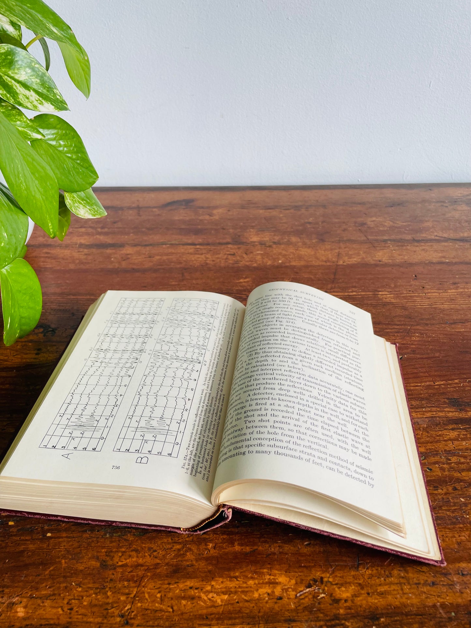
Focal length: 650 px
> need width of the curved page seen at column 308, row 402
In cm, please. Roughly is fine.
14 cm
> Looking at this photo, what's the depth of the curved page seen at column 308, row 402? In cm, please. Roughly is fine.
56 cm
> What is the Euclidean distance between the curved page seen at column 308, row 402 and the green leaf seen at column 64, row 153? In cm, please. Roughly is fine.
30 cm
